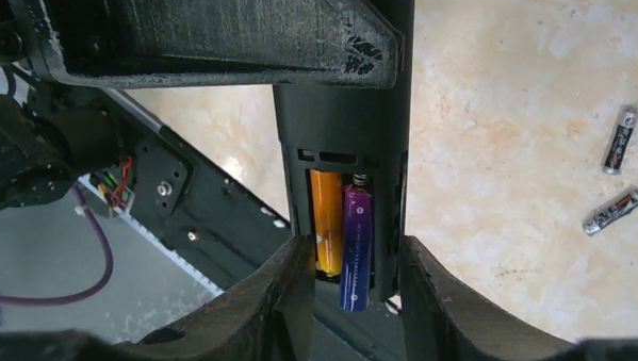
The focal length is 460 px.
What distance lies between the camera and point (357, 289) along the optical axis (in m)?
0.155

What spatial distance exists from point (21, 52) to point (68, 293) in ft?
1.884

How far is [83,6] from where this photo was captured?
0.113 m

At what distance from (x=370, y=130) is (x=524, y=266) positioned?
0.266m

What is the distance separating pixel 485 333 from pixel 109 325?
0.613 meters

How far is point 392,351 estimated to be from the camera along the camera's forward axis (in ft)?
1.368

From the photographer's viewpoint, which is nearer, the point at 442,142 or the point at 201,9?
the point at 201,9

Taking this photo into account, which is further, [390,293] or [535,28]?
[535,28]

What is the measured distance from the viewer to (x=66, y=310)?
623 mm

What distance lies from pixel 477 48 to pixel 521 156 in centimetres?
8.1

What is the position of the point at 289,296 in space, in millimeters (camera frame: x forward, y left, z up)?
(93, 6, -23)

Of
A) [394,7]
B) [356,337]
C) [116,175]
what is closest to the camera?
[394,7]

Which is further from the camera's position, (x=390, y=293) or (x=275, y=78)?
(x=390, y=293)

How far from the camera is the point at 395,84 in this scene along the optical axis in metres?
0.119

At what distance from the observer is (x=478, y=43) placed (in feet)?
0.980

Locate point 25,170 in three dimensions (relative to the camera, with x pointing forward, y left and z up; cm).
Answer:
(35.9, 21.5, 0.7)

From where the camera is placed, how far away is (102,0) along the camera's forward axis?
116 millimetres

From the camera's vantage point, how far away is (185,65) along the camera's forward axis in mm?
117

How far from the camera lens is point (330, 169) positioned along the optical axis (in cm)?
13.9

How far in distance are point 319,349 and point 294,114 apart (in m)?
0.368

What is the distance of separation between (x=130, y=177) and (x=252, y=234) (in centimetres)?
14.2

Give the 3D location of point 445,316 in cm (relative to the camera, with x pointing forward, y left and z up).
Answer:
(8.0, -2.2, -2.4)

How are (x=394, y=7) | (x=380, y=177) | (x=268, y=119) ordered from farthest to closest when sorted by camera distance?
(x=268, y=119), (x=380, y=177), (x=394, y=7)
